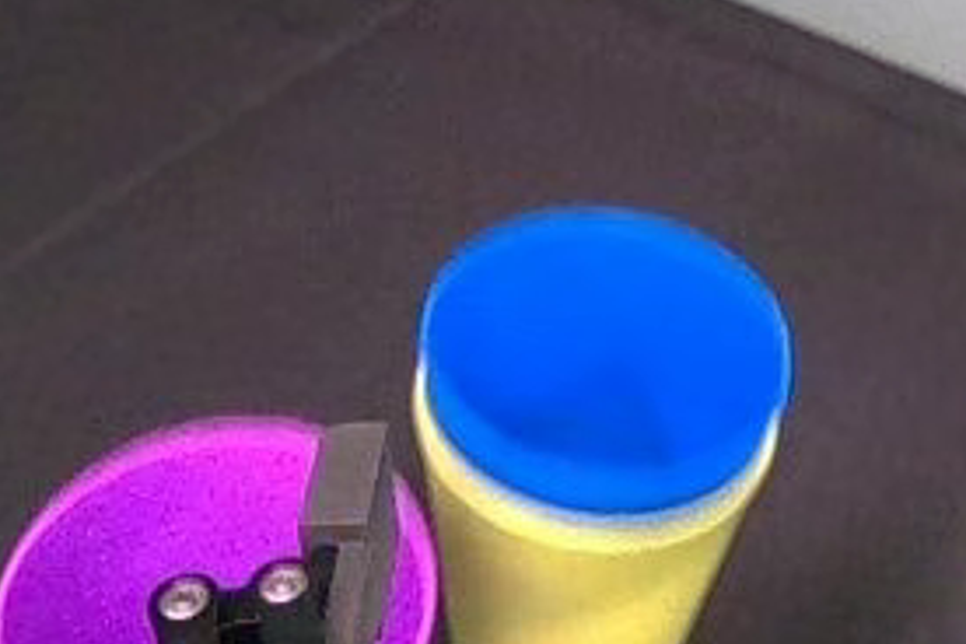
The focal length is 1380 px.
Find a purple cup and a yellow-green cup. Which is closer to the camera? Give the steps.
Purple cup: at (201, 498), depth ≈ 22.9 cm
Yellow-green cup: at (603, 376), depth ≈ 25.7 cm
Comparison: 22.9 < 25.7
Closer: purple cup
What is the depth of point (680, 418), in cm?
25.2
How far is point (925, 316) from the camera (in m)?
0.386
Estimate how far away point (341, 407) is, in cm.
33.9
